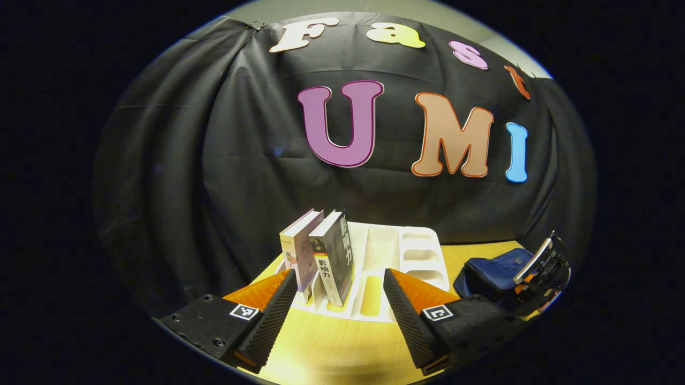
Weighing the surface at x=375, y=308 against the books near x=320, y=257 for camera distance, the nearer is the books near x=320, y=257.
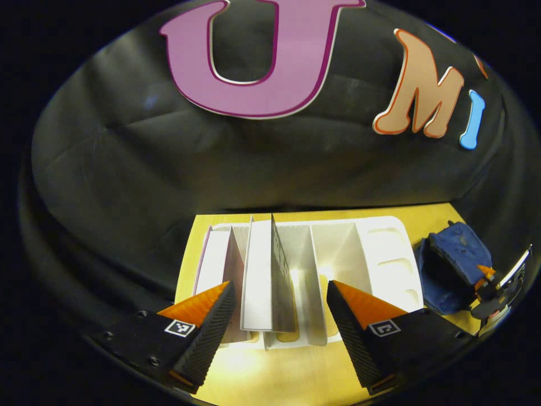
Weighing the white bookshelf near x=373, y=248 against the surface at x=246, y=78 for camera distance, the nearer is the surface at x=246, y=78.
